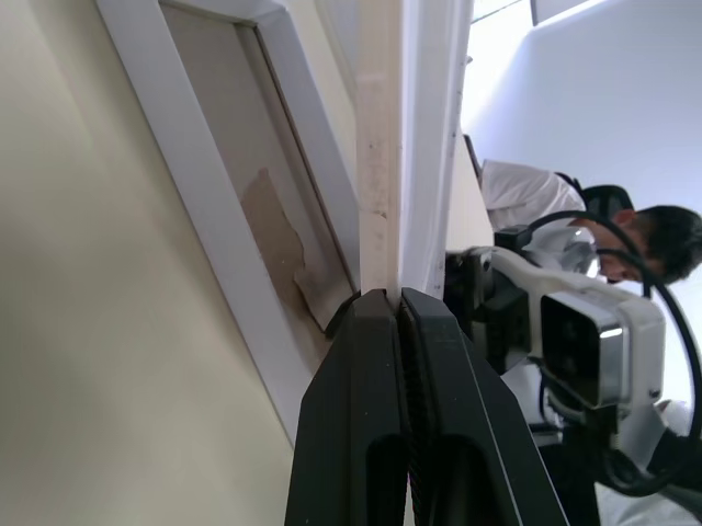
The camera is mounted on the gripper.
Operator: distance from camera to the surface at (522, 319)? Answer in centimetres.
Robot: I'd estimate 21.5 centimeters.
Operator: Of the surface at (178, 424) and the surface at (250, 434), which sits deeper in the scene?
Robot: It would be the surface at (250, 434).
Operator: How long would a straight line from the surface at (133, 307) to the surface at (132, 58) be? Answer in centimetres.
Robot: 8.1 centimeters
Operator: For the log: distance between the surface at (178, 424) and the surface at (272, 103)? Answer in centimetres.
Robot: It comes to 15.5 centimeters.
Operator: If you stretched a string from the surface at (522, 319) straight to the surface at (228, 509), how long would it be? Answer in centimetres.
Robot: Somewhere around 15.6 centimeters.
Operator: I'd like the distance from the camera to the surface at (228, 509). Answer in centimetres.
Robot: Depth: 13.4 centimeters.
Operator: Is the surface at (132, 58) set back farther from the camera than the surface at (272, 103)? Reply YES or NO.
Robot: NO
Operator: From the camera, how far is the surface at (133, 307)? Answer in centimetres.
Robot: 12.3 centimeters or so.
